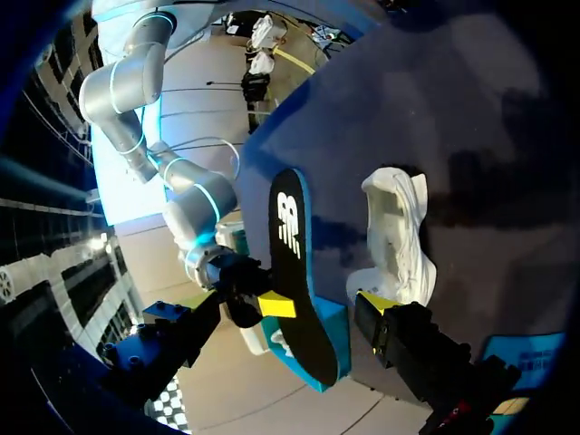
Operator: What depth does the camera see the surface at x=202, y=130 at in millimeters? Digits only.
Robot: 1879
Operator: In this picture, how far from the camera is the surface at x=155, y=222 in millimeters? Digits only.
Robot: 1750
Operator: Distance from the surface at x=260, y=91 to the surface at x=202, y=130 in millimeters? Digits only.
Robot: 823
Operator: Which is more close to camera, the surface at x=261, y=198 or the surface at x=284, y=296?
Robot: surface at x=284, y=296
Operator: Which object, the surface at x=260, y=91 or the surface at x=191, y=273, has more distance to the camera?
Robot: surface at x=260, y=91
Operator: From where this photo was taken, how far away is the surface at x=445, y=283 in millimeters? Digits only.
Robot: 250
Operator: Estimate the true distance between the surface at x=261, y=198 and the surface at x=191, y=273. Give it in millimeters. Digits only.
Robot: 500
